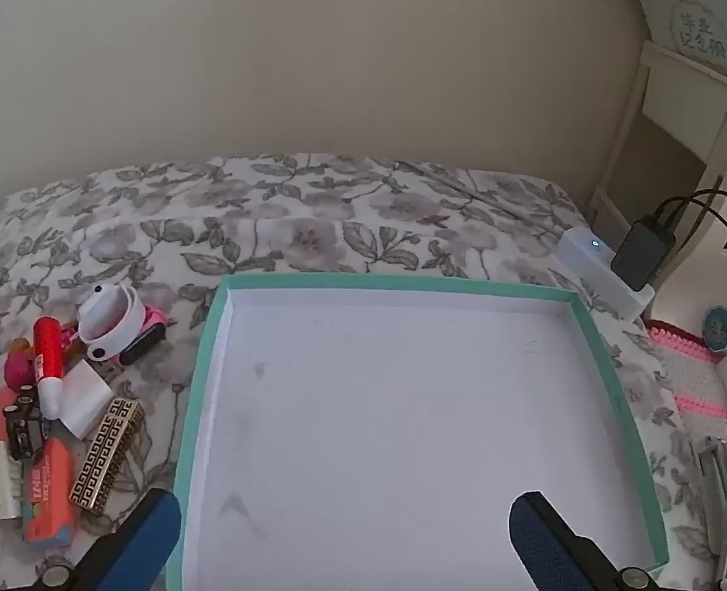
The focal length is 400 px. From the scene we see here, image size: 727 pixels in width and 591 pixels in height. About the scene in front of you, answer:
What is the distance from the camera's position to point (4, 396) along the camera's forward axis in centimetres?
20.3

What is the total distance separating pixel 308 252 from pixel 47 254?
31.0 cm

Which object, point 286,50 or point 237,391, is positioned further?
point 286,50

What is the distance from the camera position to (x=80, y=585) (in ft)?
0.154

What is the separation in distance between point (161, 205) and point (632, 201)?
27.05 inches

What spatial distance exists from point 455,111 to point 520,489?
19.01 inches

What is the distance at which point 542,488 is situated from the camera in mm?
212

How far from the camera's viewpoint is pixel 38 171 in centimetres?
49.5

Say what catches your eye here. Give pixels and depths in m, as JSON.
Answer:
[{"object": "black charger", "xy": [645, 250], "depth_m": 0.305}, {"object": "empty teal-rimmed tray", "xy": [206, 373], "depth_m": 0.231}]

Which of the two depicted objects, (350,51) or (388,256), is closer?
(388,256)

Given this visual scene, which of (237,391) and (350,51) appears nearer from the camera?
(237,391)

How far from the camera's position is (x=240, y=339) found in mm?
278

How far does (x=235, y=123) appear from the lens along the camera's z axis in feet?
1.665

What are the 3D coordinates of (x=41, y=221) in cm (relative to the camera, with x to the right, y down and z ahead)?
(-43.1, -12.9, 40.8)

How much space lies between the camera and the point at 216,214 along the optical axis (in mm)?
399

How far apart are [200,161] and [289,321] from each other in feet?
1.104

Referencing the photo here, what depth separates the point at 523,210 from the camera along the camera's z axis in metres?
0.458

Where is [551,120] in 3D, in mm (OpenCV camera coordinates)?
(276, -273, 506)
